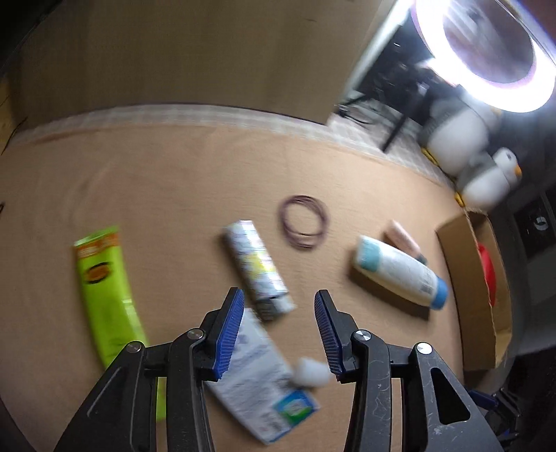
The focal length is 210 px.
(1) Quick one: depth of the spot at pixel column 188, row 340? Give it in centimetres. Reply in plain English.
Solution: Measured from the camera, the spot at pixel column 188, row 340 is 7.2 cm away.
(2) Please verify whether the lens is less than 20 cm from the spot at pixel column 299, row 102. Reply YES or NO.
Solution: NO
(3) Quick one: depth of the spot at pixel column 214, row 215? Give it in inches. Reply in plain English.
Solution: Along the camera's viewing axis, the spot at pixel column 214, row 215 is 7.2 in out.
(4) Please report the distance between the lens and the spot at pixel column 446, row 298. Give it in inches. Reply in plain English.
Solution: The spot at pixel column 446, row 298 is at a depth of 7.5 in.
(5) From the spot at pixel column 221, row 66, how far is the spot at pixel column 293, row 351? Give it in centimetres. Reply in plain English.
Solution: Taking depth into account, the spot at pixel column 221, row 66 and the spot at pixel column 293, row 351 are 32.2 cm apart.
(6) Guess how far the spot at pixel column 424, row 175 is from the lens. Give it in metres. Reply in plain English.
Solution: Seen from the camera, the spot at pixel column 424, row 175 lies at a depth of 0.353 m.
